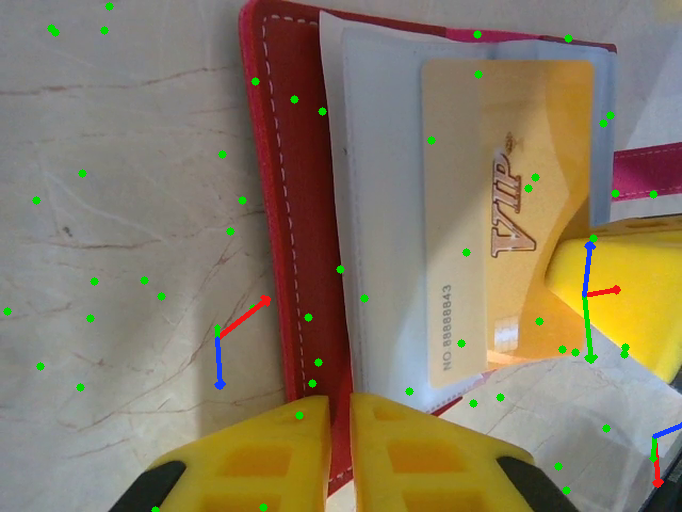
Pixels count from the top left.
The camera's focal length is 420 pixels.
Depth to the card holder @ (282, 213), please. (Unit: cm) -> The card holder @ (282, 213) appears at a camera distance of 8.1 centimeters.
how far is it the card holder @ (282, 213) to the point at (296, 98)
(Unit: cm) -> The estimated distance from the point at (296, 98) to the card holder @ (282, 213) is 2.2 centimeters.
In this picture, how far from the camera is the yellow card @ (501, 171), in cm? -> The picture puts the yellow card @ (501, 171) at a depth of 11.1 centimeters.
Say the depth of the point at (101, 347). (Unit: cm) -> The point at (101, 347) sits 6.6 centimeters from the camera.
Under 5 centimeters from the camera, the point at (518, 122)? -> No
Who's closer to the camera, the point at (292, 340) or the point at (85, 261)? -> Of the point at (292, 340) and the point at (85, 261), the lower depth value goes to the point at (85, 261).
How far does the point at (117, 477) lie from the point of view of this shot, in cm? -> The distance from the camera to the point at (117, 477) is 7.0 centimeters.
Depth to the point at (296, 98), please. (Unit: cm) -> Looking through the camera, the point at (296, 98) is about 8.0 centimeters away.
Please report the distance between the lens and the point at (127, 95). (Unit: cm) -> The distance from the camera to the point at (127, 95) is 6.3 centimeters.
